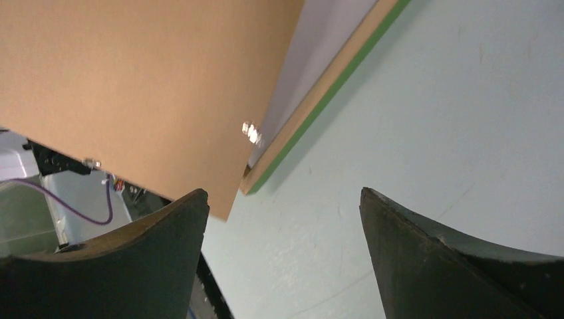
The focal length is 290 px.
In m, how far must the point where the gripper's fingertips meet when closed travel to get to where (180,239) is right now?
0.058

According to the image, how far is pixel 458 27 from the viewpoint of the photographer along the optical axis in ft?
0.729

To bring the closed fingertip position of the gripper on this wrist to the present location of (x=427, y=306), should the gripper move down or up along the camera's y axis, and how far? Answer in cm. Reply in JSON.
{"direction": "down", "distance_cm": 2.4}

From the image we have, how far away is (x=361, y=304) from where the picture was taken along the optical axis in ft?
0.954

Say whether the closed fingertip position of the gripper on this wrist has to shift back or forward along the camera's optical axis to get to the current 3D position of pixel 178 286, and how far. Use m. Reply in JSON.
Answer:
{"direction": "back", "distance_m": 0.042}

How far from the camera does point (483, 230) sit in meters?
0.223

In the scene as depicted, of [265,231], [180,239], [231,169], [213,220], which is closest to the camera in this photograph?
[180,239]

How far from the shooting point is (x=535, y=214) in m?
0.203

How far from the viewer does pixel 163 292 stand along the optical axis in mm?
94

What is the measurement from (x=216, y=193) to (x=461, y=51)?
0.263 meters

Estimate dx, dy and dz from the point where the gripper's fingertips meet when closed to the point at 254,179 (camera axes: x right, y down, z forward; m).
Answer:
(-0.036, 0.006, 0.198)

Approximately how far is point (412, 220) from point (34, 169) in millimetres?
545

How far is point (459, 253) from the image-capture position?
0.219ft

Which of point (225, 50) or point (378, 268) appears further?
point (225, 50)

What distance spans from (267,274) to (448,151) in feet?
0.846

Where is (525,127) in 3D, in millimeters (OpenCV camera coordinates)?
(173, -24, 203)

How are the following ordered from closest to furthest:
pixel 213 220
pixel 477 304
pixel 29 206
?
1. pixel 477 304
2. pixel 213 220
3. pixel 29 206

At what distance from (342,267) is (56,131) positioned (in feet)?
1.103

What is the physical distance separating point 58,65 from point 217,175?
166 millimetres

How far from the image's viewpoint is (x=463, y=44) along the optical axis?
0.725 feet

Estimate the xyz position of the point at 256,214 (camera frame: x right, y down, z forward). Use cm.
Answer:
(-3.6, 7.0, 37.1)

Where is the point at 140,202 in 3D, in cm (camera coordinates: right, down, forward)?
(-27.4, 7.9, 54.3)

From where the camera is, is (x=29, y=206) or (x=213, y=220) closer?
(x=213, y=220)

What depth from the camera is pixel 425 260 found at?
0.265 ft

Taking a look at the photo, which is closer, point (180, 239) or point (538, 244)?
point (180, 239)

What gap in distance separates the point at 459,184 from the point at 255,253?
0.834 ft

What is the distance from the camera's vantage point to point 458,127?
8.97 inches
